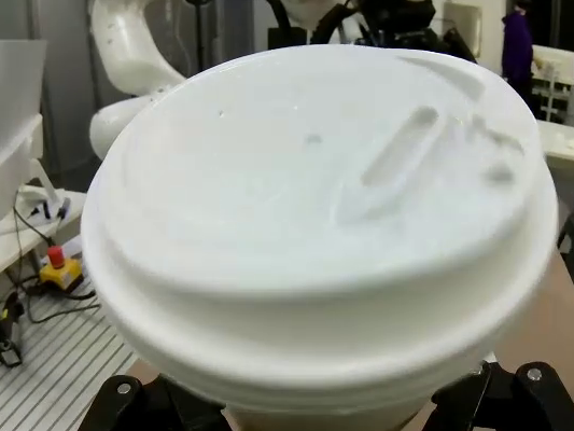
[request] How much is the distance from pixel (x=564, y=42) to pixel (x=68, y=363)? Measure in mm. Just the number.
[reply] 6524
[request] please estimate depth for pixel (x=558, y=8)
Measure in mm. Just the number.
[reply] 4205
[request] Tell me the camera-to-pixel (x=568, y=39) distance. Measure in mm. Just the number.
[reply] 4313
